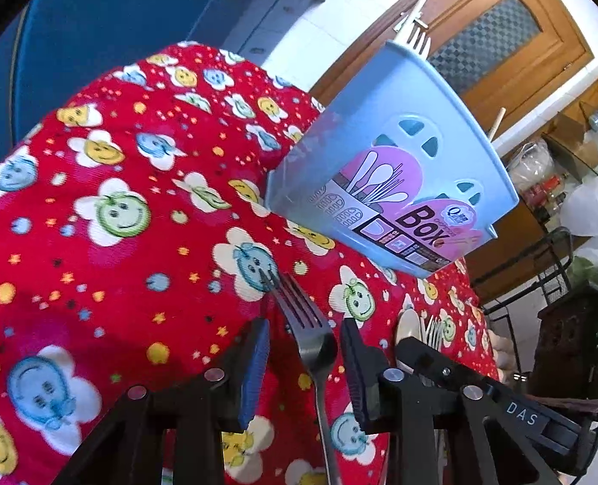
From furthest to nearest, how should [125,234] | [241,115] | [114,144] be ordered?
[241,115] → [114,144] → [125,234]

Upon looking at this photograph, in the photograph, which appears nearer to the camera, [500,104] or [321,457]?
[321,457]

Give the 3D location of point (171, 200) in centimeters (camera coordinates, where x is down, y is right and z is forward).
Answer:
(-2.2, -6.6, 12.5)

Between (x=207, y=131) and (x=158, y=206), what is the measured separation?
0.332 ft

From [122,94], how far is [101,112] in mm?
29

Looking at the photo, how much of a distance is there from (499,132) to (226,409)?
5.263ft

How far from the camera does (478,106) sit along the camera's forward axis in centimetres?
99.7

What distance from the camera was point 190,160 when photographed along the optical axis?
0.539 feet

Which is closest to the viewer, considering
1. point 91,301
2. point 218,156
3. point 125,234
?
point 91,301

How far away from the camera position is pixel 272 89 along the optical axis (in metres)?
0.302

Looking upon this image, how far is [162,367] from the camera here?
0.281 feet

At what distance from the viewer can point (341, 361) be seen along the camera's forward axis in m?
0.140

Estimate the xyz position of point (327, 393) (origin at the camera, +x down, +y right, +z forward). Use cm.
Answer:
(8.1, 1.5, 12.5)

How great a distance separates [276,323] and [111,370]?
8.3 cm

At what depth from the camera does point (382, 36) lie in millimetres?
915

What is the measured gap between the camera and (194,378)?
73mm

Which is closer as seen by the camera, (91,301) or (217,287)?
(91,301)

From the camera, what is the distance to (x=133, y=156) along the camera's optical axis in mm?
133

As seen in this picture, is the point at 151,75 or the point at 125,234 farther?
the point at 151,75

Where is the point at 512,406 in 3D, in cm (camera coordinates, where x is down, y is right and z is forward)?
(7.8, 10.3, 7.7)

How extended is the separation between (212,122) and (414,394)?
0.227m

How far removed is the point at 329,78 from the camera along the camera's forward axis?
3.696 feet

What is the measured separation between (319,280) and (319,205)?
50 mm
